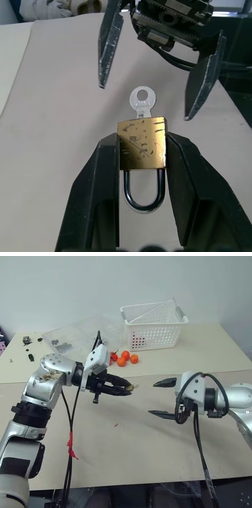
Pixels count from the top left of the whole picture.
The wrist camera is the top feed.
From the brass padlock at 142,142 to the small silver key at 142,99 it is 3.1 cm.
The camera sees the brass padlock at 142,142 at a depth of 9.3 cm.
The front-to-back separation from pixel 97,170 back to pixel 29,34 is 41.4 cm.
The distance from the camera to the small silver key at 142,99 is 11.4 cm.
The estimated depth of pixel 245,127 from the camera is 29.1 cm.
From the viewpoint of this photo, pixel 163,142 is 9.3 cm away.
